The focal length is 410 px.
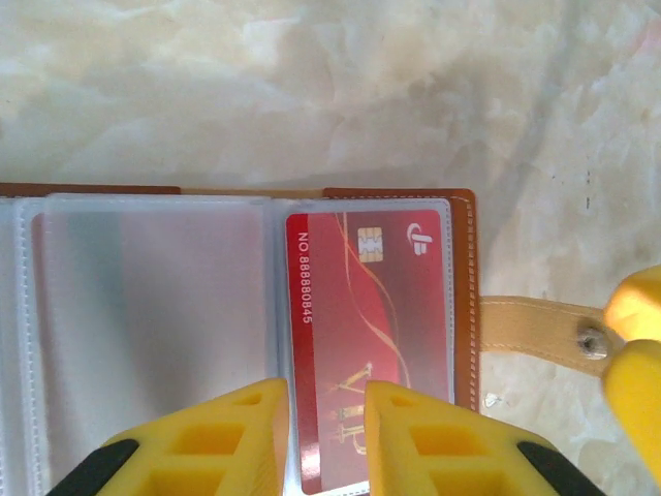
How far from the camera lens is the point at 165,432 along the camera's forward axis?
66 millimetres

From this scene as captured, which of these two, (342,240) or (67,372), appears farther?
(342,240)

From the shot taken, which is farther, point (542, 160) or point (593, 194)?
point (593, 194)

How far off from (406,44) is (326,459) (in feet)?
0.495

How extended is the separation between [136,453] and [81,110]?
0.087 metres

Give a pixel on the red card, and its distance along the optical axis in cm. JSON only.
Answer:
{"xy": [367, 331], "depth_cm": 12.9}

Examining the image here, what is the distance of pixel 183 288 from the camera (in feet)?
0.341

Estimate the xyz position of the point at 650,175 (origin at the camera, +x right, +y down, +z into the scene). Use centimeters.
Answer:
(20.5, -4.8, 25.3)

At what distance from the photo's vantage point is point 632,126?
0.241m

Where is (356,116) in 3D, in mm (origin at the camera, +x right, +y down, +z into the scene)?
(12, -48, 146)

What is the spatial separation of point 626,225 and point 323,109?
0.209 meters

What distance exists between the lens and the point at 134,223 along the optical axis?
99 mm

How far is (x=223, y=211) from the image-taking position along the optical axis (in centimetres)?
10.8

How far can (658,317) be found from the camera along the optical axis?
10.1 cm

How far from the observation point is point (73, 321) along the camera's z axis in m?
0.095

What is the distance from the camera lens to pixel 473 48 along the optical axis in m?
0.174

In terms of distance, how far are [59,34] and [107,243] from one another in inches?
2.19

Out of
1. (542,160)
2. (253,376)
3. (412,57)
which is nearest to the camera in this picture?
(253,376)
